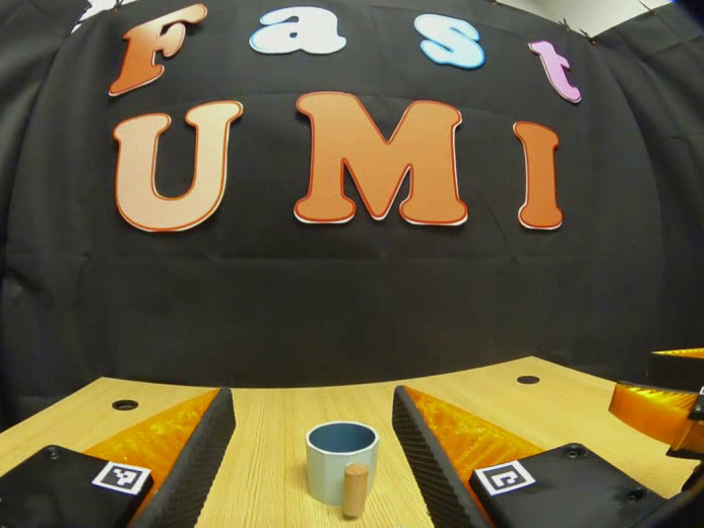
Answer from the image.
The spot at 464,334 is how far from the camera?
77.2 cm.
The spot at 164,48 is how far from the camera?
59.7 cm.
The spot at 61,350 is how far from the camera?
56.8 cm.
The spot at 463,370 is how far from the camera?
76.7 cm.
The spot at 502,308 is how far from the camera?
78.3 cm.
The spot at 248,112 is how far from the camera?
65.6 cm.
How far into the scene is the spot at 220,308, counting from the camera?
67.7 cm.
